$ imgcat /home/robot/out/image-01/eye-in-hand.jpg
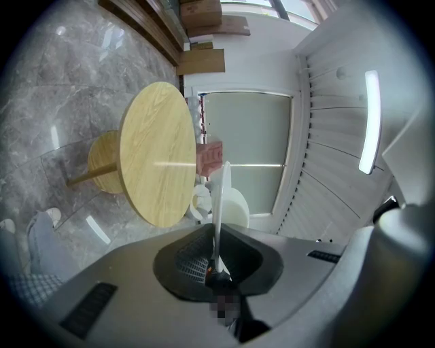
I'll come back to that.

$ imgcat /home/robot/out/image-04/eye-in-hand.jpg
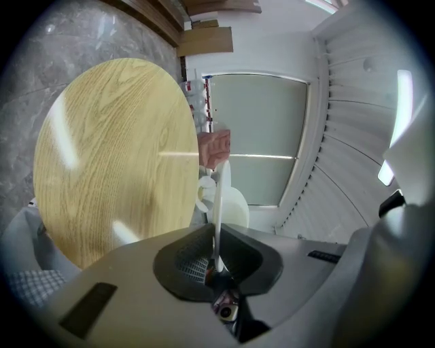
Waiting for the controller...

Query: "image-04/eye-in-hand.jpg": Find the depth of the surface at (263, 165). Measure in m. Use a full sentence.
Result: The surface at (263, 165) appears at a camera distance of 2.34 m.
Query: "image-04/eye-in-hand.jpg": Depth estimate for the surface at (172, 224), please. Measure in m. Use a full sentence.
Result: The surface at (172, 224) is at a depth of 0.29 m.
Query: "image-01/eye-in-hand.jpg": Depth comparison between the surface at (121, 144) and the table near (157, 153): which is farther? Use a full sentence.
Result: Looking at the surface at (121, 144) and the table near (157, 153), the one further back is the table near (157, 153).
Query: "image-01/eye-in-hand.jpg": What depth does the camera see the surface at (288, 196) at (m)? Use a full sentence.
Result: Along the camera's viewing axis, the surface at (288, 196) is 2.46 m out.
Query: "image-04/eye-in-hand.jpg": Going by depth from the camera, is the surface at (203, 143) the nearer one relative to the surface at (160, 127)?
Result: nope
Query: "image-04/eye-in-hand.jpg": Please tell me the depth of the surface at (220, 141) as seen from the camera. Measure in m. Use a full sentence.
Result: The distance between the lens and the surface at (220, 141) is 2.00 m.
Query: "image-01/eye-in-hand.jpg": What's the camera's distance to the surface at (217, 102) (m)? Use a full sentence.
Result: In camera coordinates, the surface at (217, 102) has a depth of 1.97 m.
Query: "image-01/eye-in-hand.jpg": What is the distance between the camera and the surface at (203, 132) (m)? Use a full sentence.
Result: The surface at (203, 132) has a depth from the camera of 2.23 m.
